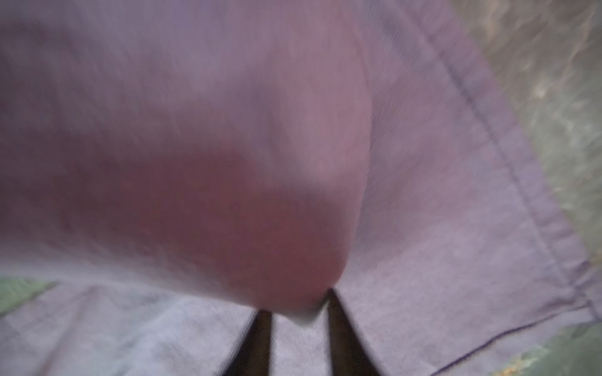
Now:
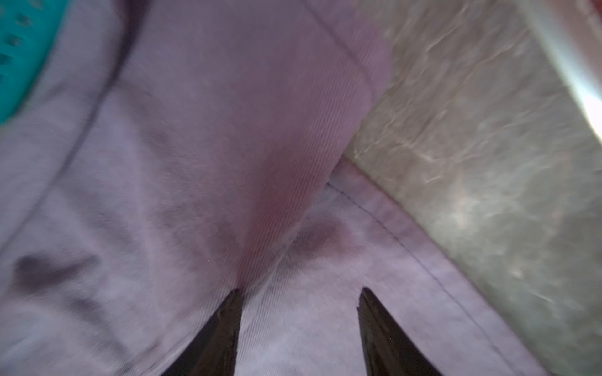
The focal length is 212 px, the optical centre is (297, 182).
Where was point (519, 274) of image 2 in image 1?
[543, 94]
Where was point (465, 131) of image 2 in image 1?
out of view
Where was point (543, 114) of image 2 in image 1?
out of view
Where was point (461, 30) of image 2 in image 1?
out of view
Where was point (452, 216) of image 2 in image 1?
[482, 22]
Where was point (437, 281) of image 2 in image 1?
[460, 98]
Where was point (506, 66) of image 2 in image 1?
out of view
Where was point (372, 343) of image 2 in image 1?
on the gripper
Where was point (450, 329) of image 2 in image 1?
[468, 155]
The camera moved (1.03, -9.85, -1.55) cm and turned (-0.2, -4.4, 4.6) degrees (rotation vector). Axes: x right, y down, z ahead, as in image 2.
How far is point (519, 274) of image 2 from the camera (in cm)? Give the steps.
Match in image 1: (543, 94)
Lens distortion: small
With the camera's turn undone = (543, 94) rotated by (0.2, 4.4, -4.6) degrees = (576, 62)
Disparity in y = 62 - 274 = -212 px
Pixels from centre = 62 - 182 = -120 px
Depth = (focal length × move down - pixels from centre × move ahead) / disparity = (212 × (-9.85) - (-120) × (-1.55)) / (-212) = (-2088.2 - 186) / (-212) = -2274.2 / (-212) = 10.7 cm
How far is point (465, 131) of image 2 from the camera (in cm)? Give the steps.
Match in image 1: out of view, so can't triangulate
Depth ≈ 10.7 cm
